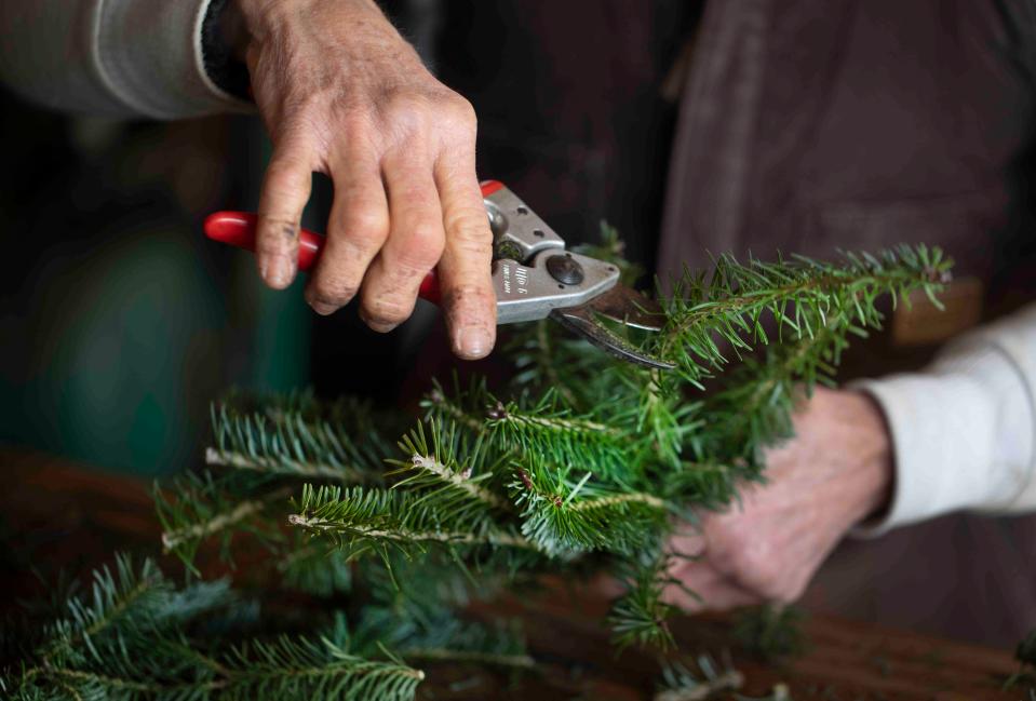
> Depth to the spot at pixel (457, 190), please. Tell me briefly.
The camera is 23.2 in from the spot at pixel (457, 190).
> What's the range from the camera to the evergreen branch at (784, 299)? Tell me briefly.
Roughly 23.6 in.
> Check: the spot at pixel (575, 427) nearer than 52 in to camera? Write 1 for yes and 0 for no.
1
> Distance from camera to the spot at pixel (415, 178): does it exceed 10 in? Write 1 for yes and 0 for no.
1
> Please determine how far apart the spot at pixel (346, 271) and the evergreen branch at (784, 299) are. Tell me briefly.
Best guess: 7.4 in.
> In this picture, how far from the camera is the spot at pixel (346, 271)? Tell me briefly.
Its depth is about 22.3 in.
